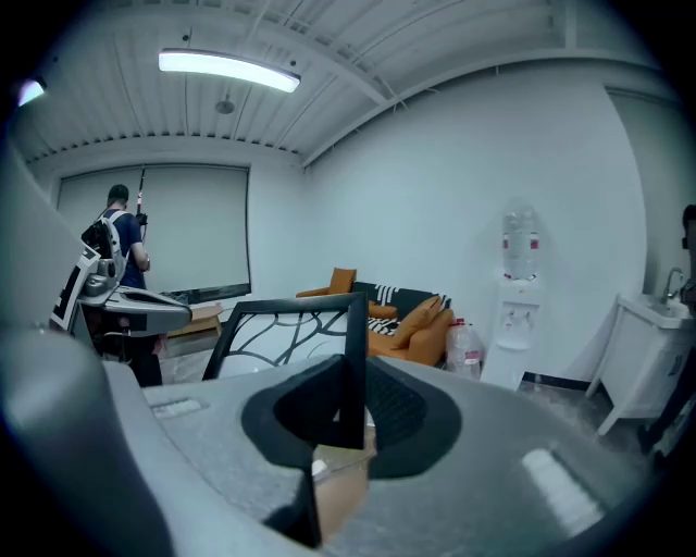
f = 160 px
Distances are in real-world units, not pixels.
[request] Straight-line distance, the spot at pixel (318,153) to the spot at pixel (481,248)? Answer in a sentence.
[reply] The vector from the spot at pixel (318,153) to the spot at pixel (481,248) has a length of 10.0 feet.
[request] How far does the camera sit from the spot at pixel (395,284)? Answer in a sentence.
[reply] The distance from the camera to the spot at pixel (395,284) is 6.7 feet.
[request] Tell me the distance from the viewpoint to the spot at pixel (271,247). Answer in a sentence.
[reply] The camera is separated from the spot at pixel (271,247) by 8.9 feet.
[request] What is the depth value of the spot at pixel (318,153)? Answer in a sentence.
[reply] The z-distance from the camera to the spot at pixel (318,153) is 8.8 feet.
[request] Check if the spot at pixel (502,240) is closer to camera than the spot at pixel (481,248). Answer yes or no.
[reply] yes
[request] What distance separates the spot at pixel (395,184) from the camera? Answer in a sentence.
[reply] Looking through the camera, the spot at pixel (395,184) is about 6.7 feet away.
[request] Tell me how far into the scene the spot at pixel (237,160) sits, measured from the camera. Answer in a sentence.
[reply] From the lens, the spot at pixel (237,160) is about 6.8 feet away.
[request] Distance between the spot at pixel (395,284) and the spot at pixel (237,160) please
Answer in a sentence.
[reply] Measured point to point, the spot at pixel (395,284) and the spot at pixel (237,160) are 10.3 feet apart.
